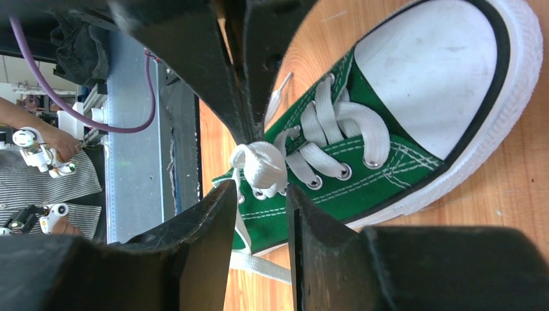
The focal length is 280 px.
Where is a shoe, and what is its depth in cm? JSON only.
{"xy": [395, 126], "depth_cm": 12.6}
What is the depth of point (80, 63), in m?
0.705
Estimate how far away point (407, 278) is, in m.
0.030
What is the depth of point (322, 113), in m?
0.146
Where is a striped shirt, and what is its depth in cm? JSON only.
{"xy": [29, 187], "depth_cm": 75.1}
